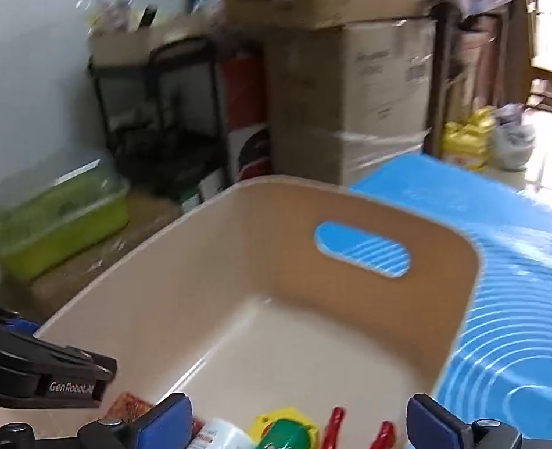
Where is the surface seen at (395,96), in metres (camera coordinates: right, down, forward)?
(0.289, -0.329, 1.024)

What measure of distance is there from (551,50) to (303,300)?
113.73 inches

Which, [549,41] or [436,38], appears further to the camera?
[549,41]

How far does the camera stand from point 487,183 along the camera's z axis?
563 millimetres

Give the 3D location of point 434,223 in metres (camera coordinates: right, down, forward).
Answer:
(0.107, -0.003, 0.280)

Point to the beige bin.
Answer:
(456,299)

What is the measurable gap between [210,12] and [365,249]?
0.865 meters

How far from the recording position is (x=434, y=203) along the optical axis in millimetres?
520

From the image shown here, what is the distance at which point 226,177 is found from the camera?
1.161 meters

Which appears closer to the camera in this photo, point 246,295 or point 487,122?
point 246,295

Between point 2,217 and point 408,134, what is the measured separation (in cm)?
103.4

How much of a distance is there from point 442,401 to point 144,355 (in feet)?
0.738

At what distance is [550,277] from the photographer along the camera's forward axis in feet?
1.282

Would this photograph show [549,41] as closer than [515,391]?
No

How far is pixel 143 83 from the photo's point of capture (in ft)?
3.904

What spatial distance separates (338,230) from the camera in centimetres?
47.7

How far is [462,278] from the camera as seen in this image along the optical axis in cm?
26.2

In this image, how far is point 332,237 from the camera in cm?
46.6
